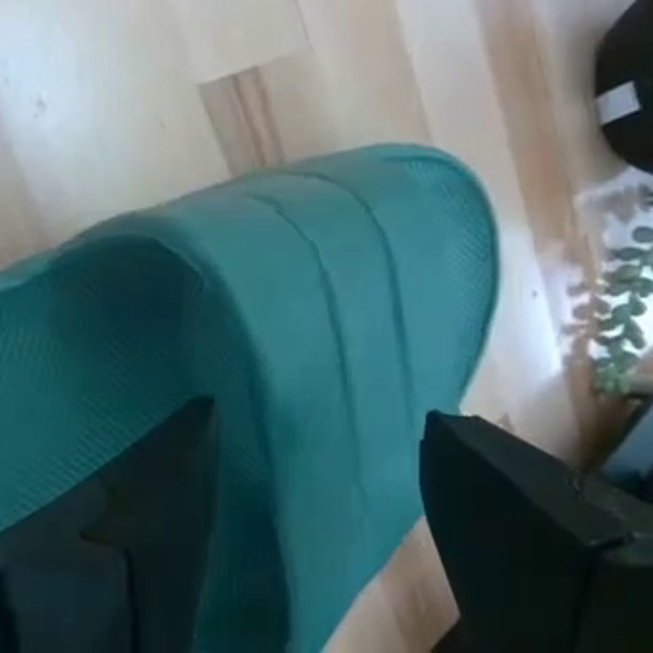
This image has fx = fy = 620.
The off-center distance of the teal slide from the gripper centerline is 6 millimeters to the left.
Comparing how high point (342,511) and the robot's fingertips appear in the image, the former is lower.
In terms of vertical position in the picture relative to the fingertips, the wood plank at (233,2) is further up.
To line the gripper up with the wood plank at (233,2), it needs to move 17 millimeters to the left.
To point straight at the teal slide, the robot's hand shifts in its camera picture up.
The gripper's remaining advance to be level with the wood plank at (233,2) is 99 millimeters.
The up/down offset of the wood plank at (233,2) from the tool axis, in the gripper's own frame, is 77 millimeters up.
